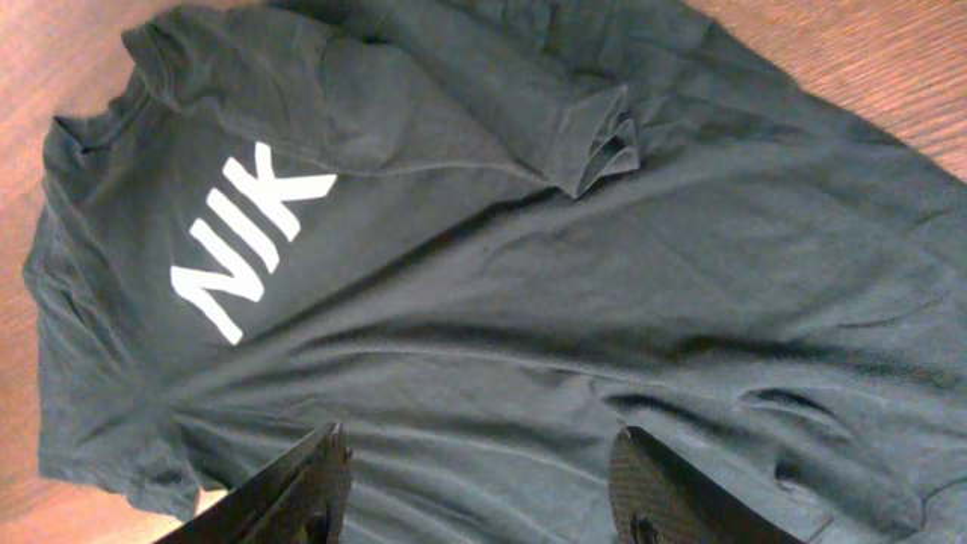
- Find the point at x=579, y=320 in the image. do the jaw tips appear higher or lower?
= lower
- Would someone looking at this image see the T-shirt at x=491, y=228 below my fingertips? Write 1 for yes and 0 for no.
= 0
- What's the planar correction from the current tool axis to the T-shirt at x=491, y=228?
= 0.7 cm right, 3.9 cm down
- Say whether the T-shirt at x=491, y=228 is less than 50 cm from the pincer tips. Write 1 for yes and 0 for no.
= 1
